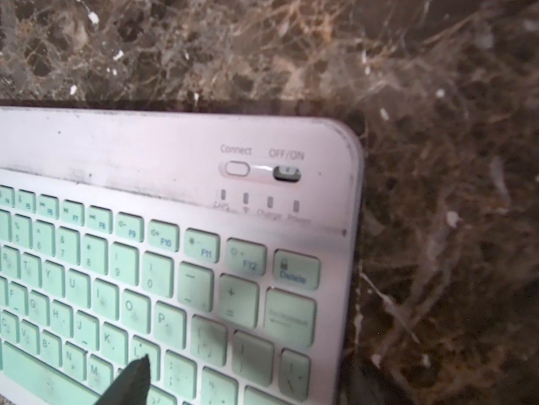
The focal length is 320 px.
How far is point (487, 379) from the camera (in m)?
0.08
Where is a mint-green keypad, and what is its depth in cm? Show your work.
Pixel: (157, 281)
Endpoints: (156, 294), (159, 254)
Apparent size = sqrt((159 - 156)**2 + (294 - 254)**2) = 40 px
Actual size ~ 1.4 cm
Distance from the camera = focal length * actual size / apparent size = 320 * 1.4 / 40 = 11.2 cm
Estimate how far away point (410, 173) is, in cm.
8.4
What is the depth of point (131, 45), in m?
0.12
